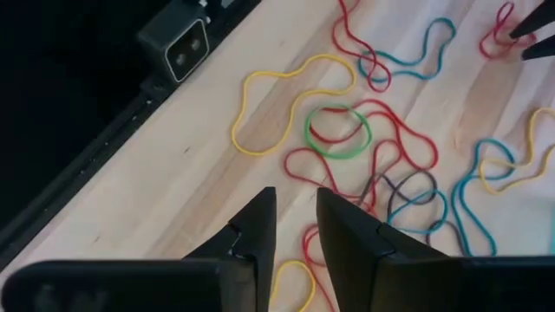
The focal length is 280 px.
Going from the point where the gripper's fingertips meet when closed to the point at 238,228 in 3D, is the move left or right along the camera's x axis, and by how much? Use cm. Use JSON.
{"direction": "left", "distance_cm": 2.0}

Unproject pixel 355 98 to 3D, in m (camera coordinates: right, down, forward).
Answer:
(0.077, -0.054, 0.273)

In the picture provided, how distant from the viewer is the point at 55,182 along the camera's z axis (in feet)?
0.70

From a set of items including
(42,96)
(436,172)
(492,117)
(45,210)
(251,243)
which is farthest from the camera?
(492,117)

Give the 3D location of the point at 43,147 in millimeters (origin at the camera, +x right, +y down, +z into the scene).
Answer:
(-183, -5, 221)

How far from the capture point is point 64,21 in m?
0.25

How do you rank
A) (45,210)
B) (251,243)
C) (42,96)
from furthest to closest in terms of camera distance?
(42,96) > (45,210) > (251,243)

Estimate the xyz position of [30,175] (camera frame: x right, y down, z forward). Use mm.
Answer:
(-187, 16, 214)

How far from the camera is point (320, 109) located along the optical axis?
263 mm

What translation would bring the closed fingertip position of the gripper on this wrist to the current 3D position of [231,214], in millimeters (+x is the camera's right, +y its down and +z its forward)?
(-47, 30, 119)

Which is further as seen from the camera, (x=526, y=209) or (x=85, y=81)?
(x=526, y=209)

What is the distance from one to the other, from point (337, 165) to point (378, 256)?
194mm

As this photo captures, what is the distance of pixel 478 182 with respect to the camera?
0.887 feet

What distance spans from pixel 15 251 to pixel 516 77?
494mm

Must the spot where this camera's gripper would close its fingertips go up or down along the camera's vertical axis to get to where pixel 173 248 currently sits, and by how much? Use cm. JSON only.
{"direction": "down", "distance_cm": 5.3}

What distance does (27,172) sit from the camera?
21.4 cm

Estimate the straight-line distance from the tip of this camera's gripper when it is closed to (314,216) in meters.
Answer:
0.14

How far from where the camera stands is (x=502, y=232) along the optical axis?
0.26 metres

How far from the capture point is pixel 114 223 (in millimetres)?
213

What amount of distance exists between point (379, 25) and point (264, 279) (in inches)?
12.11

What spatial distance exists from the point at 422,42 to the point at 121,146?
31.6cm

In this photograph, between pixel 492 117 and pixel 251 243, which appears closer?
pixel 251 243

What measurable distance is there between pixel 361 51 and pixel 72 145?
276 mm

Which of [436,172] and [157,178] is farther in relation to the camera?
[436,172]

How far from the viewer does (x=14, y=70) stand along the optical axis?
235mm

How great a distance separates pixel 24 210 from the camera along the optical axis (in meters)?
0.21

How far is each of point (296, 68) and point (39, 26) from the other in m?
0.23
